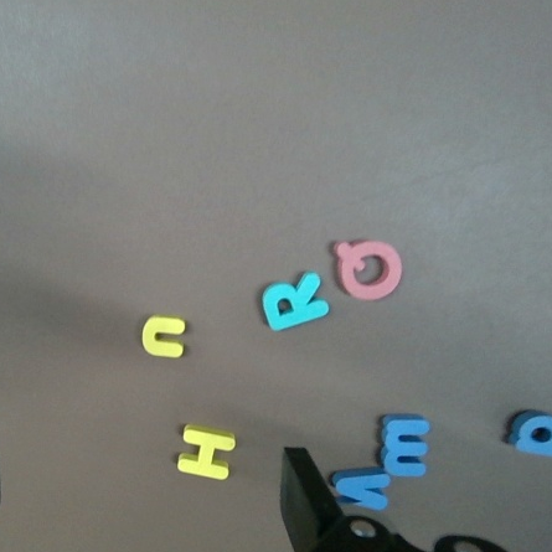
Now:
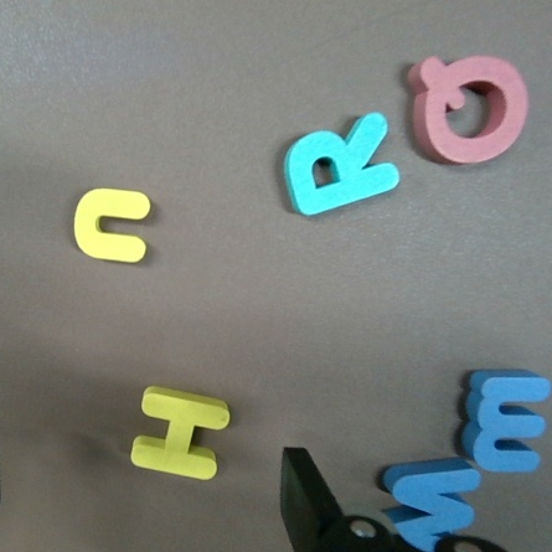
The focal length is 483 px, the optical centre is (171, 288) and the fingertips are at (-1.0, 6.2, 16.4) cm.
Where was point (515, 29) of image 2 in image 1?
[393, 223]
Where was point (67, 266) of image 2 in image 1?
[136, 360]
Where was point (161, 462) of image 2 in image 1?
[196, 468]
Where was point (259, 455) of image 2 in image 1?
[254, 465]
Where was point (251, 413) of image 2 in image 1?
[248, 440]
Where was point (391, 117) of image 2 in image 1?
[322, 273]
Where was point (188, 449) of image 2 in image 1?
[211, 461]
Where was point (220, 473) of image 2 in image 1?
[230, 475]
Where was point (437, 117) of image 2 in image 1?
[348, 275]
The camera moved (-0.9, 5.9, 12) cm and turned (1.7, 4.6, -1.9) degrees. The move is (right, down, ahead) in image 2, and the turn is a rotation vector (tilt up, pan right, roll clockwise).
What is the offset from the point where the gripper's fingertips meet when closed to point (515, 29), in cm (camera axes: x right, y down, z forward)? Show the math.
Match in image 1: (393, 223)
Lens distortion: small
Corrected for the turn = (393, 223) rotated by (-1.7, -4.6, 1.9) degrees = (349, 246)
Shift in y = 246 - 29 = 217 px
Pixels from centre = 246 - 288 = -42 px
Depth = (focal length * move down - pixels from centre * move ahead) / shift = (483 * 5.9 - (-42) * 12) / 217 = (2849.7 - (-504)) / 217 = 3353.7 / 217 = 15.5 cm
Right of the camera ≈ 11.2 cm
Down from the camera ≈ -8.5 cm
From the fingertips = (right, down, depth) - fingertips = (11.2, -8.5, 15.5) - (-1.0, 6.2, 16.4) = (12.2, -14.7, -0.9) cm
Between the fingers? no
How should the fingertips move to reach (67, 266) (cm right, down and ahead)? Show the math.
Match in image 1: (136, 360)
Lens distortion: small
Corrected for the turn = (136, 360) rotated by (-1.7, -4.6, 1.9) degrees = (94, 374)
Shift in y = 374 - 266 = 108 px
Pixels from centre = 374 - 288 = 86 px
Depth = (focal length * move down - pixels from centre * move ahead) / shift = (483 * 5.9 - 86 * 12) / 108 = (2849.7 - 1032) / 108 = 1817.7 / 108 = 16.8 cm
Right of the camera = (x - centre x) * depth / focal length = (67 - 171) * 16.8 / 483 = -3.6 cm
Down from the camera = (y - centre y) * depth / focal length = (266 - 288) * 16.8 / 483 = -0.8 cm
From the fingertips = (right, down, depth) - fingertips = (-3.6, -0.8, 16.8) - (-1.0, 6.2, 16.4) = (-2.6, -7.0, 0.4) cm
Between the fingers? no
